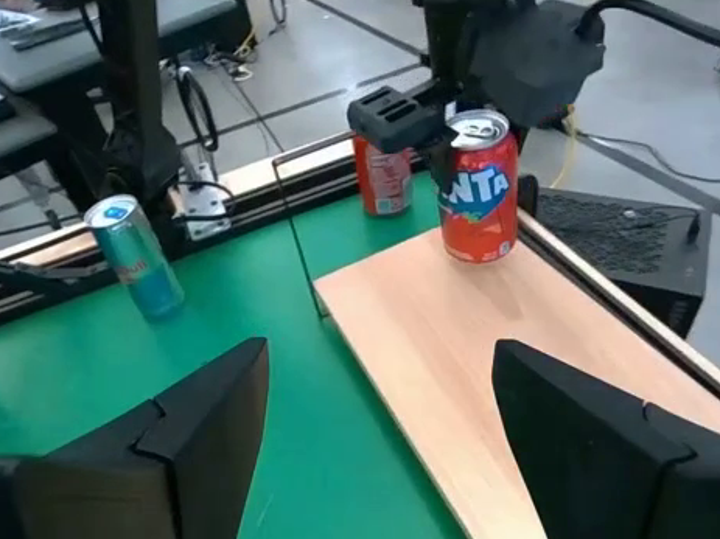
**Depth to the spot at pixel 627,154, please.**
2.18m

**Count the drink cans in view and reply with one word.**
Three

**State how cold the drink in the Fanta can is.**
I can't tell the drink's temperature from a photo.

**Given 0.2m, is the can at pixel 478,188 nearer the camera than that?**
no

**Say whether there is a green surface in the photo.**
Yes, there is.

